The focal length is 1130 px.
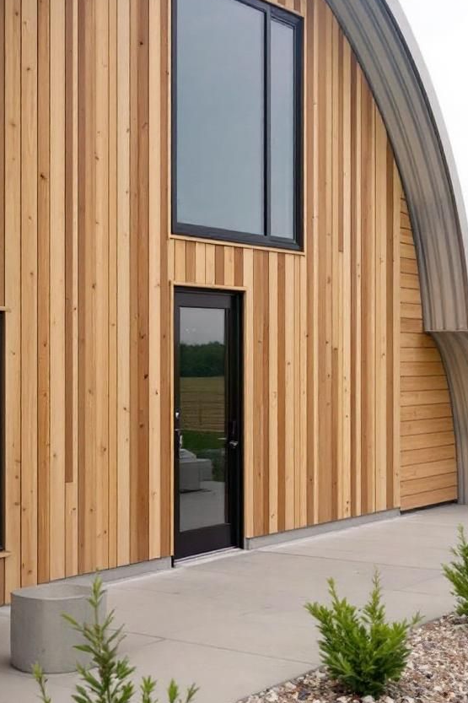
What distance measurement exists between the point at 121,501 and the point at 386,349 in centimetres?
484

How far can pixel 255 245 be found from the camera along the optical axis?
33.9ft

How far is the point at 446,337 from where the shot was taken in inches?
530

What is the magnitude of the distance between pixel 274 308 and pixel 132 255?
7.21 feet

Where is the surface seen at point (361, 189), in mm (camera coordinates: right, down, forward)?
(1377, -1750, 12150)

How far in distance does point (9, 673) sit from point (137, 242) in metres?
3.83

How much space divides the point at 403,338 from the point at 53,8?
6.32m

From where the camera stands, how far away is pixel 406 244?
13029 millimetres

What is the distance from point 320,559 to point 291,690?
3970 millimetres

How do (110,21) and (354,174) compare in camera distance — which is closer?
(110,21)

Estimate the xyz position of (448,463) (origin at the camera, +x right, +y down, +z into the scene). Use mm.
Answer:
(2632, 1373, 14064)

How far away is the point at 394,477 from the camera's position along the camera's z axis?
12.8 meters

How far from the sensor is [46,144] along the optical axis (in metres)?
8.04

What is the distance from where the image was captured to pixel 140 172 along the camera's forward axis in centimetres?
891

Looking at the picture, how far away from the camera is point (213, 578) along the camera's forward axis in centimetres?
882

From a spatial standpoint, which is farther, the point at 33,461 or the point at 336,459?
the point at 336,459

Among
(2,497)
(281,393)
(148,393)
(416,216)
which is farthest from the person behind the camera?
(416,216)

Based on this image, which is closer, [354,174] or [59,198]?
[59,198]

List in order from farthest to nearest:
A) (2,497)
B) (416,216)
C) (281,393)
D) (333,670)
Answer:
(416,216) > (281,393) > (2,497) > (333,670)

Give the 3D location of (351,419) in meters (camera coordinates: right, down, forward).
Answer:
(1.23, 0.71, 11.94)

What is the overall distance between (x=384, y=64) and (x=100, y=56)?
14.7 feet

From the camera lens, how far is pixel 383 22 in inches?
461

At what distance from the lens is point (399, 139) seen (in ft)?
41.4
